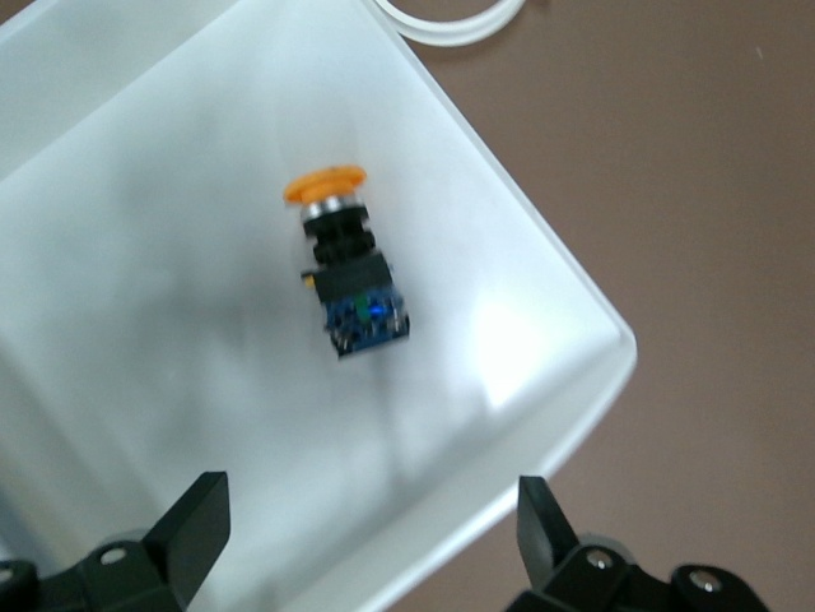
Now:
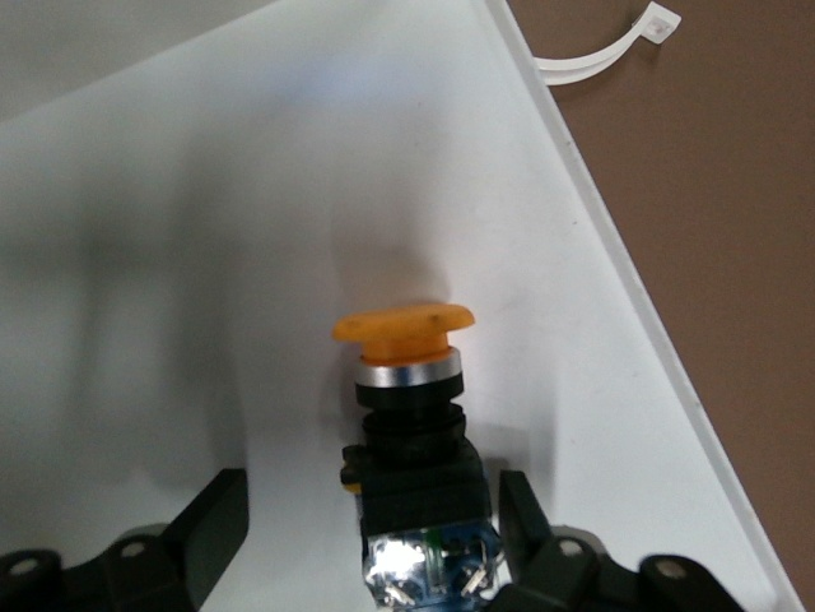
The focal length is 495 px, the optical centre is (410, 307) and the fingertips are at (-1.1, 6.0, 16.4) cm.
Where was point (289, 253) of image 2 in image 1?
[257, 160]
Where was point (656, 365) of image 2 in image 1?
[505, 190]
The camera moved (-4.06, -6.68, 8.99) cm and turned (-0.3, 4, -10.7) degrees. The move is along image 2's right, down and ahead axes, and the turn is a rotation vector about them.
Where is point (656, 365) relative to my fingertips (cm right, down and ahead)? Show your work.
Match in image 1: (505, 190)
Lens distortion: small
Without the rotation = (505, 190) rotated by (0.3, -4, 10.7) degrees = (490, 205)
Shift in x = 490 - 656 = -166 px
Pixels from centre = 490 - 410 = 80 px
Depth = (focal length × move right - pixels from centre × move ahead) / shift = (495 × (-4.06) - 80 × 8.99) / (-166) = (-2009.7 - 719.2) / (-166) = -2728.9 / (-166) = 16.4 cm
Right of the camera = (x - centre x) × depth / focal length = (656 - 410) × 16.4 / 495 = 8.2 cm
Down from the camera = (y - centre y) × depth / focal length = (365 - 307) × 16.4 / 495 = 1.9 cm
Offset = (right, down, depth) - fingertips = (8.2, 1.9, 16.4) - (-1.1, 6.0, 16.4) = (9.3, -4.1, 0.0) cm
If I closed now, would that point be between the fingertips? no
